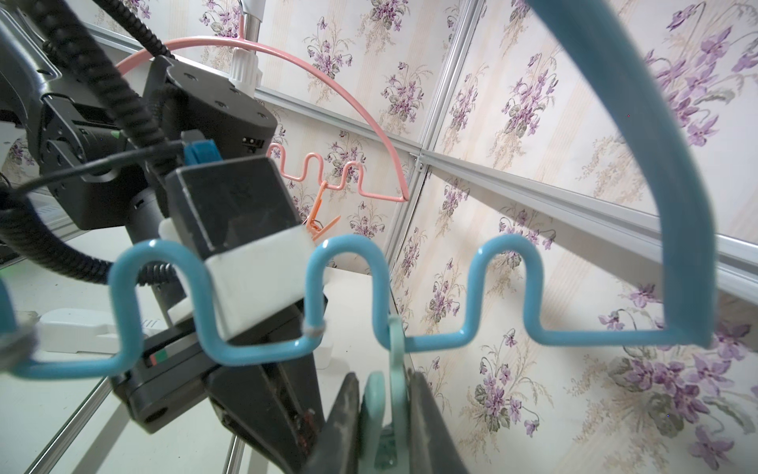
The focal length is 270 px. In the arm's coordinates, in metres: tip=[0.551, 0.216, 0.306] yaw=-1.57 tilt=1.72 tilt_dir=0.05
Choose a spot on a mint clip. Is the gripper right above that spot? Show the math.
Mint clip: at (395, 360)
Where the gripper would land: (383, 387)
Error right in the picture: about -0.003 m
Error up in the picture: about -0.011 m, ignoring height (the point only appears above the landing spot because of the viewpoint)
Picture right, in the arm's axes = (cos(yaw), sin(yaw)) = (cos(-1.57), sin(-1.57)) = (0.001, -1.000)
Picture up, in the arm's axes = (-sin(yaw), cos(yaw)) = (1.000, 0.001)
Move = error right * picture right + error up * picture up = -0.003 * (0.001, -1.000) + (-0.011) * (1.000, 0.001) = (-0.011, 0.003) m
Target = tip + move = (0.551, 0.216) + (-0.011, 0.003) = (0.540, 0.219) m
Distance to move = sqrt((-0.011)^2 + 0.003^2) = 0.011 m
Lined up (within 0.02 m)? 0.011 < 0.02, so yes
